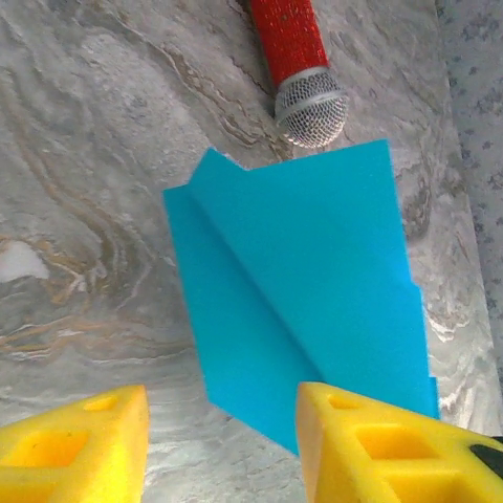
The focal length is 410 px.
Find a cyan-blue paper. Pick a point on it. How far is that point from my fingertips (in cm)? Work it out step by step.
Where the fingertips would meet: at (220, 406), depth ≈ 9.3 cm
Cyan-blue paper: at (301, 292), depth ≈ 16.5 cm
Ahead = object depth − fingertip depth = 16.5 − 9.3 = 7.2 cm
Right of the fingertips ≈ 3.3 cm
Down from the fingertips ≈ -1.9 cm
Total distance = √(ahead² + right² + down²) = √(7.2² + 3.3² + (-1.9)²) = 8.1 cm
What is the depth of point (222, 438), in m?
0.234
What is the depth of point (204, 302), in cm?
17.7
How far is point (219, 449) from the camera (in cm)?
23.2
